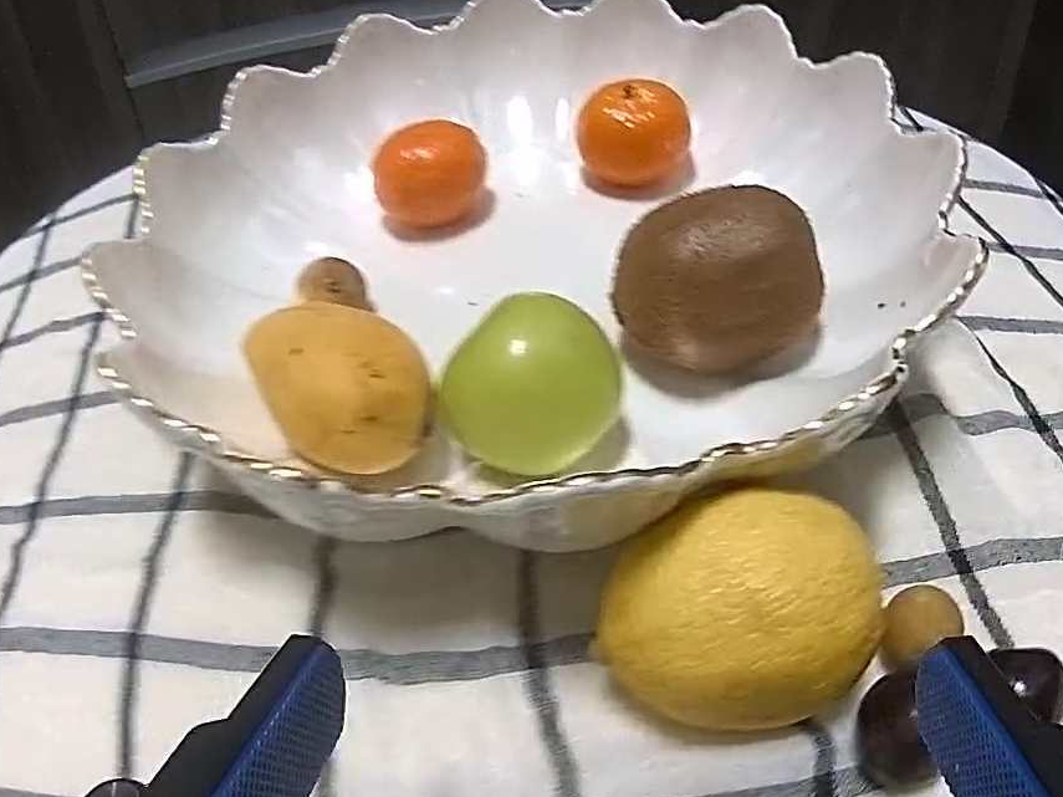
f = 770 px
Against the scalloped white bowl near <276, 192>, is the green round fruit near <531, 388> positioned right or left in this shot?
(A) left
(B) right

B

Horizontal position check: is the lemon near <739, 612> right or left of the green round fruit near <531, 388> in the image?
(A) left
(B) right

B

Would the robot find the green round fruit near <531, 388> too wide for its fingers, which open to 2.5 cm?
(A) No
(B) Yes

B

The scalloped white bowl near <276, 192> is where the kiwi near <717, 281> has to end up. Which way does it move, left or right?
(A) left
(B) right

A

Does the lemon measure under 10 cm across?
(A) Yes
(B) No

A

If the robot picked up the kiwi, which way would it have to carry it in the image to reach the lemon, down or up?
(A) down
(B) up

A

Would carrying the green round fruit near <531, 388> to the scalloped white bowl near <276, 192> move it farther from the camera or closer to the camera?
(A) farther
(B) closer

A

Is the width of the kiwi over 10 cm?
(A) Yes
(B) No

B

